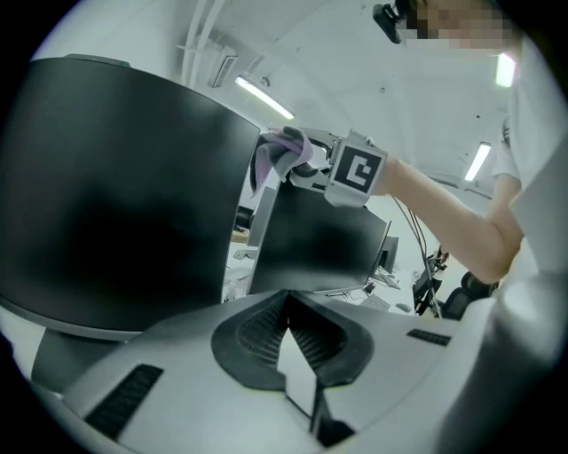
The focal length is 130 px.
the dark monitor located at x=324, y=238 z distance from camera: 35.1 cm
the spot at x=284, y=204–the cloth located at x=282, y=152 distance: 10.4 cm
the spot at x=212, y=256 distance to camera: 15.9 cm
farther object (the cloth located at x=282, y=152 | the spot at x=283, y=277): The spot at x=283, y=277
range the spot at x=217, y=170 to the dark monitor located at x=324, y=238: 29.5 cm
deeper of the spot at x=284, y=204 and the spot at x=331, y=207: The spot at x=331, y=207
